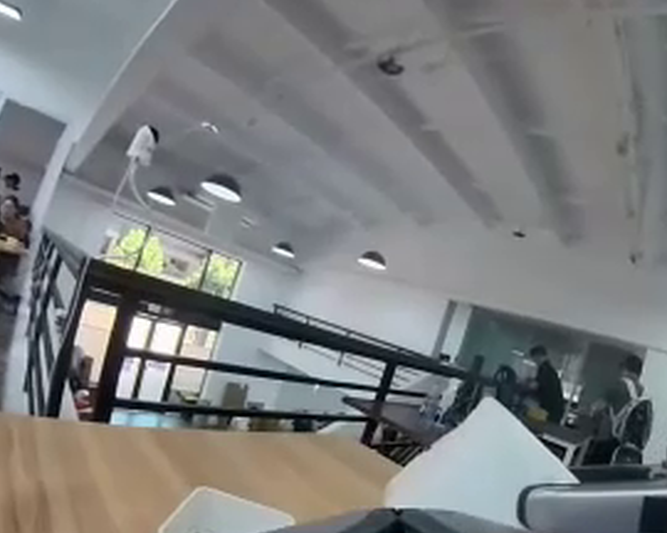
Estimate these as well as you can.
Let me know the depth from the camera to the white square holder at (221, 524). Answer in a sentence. The depth of the white square holder at (221, 524) is 33 centimetres.
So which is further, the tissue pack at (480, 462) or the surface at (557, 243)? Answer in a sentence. Checking the tissue pack at (480, 462) against the surface at (557, 243), the farther from the camera turns out to be the surface at (557, 243).
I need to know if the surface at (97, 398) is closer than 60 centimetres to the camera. no
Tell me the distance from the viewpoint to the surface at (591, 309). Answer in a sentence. The surface at (591, 309) sits 433 centimetres from the camera.
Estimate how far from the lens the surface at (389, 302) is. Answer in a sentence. The surface at (389, 302) lies at roughly 554 centimetres from the camera.
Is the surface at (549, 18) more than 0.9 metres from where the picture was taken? yes
